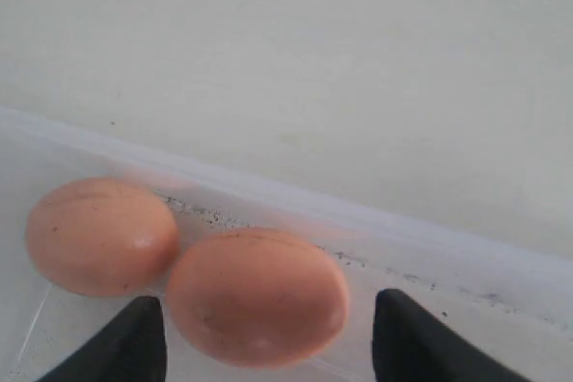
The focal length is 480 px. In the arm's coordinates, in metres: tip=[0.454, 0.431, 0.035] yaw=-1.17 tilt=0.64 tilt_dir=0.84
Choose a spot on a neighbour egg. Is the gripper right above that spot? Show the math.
Neighbour egg: at (99, 236)
Where the gripper would land: (279, 327)
Gap right in the image ≈ -0.062 m
Gap up in the image ≈ 0.027 m
Image right, in the arm's axes = (cos(yaw), sin(yaw)) = (cos(-1.17), sin(-1.17)) = (0.390, -0.921)
Image up, in the arm's axes = (-sin(yaw), cos(yaw)) = (0.921, 0.390)
Move = gap right * image right + gap up * image up = -0.062 * (0.390, -0.921) + 0.027 * (0.921, 0.390) = (0.001, 0.068) m
Target = tip + move = (0.454, 0.431) + (0.001, 0.068) = (0.455, 0.499) m
Length of the move = sqrt(0.001^2 + 0.068^2) = 0.068 m
Lined up (within 0.02 m)? 0.068 >= 0.02, so no
